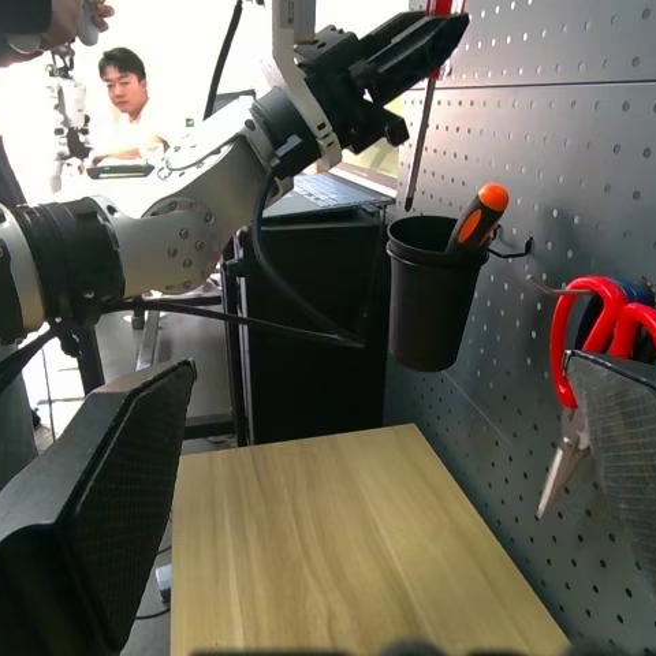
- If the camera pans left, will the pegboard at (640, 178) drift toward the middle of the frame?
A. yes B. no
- B
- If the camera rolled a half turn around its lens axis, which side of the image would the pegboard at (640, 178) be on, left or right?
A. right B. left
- B
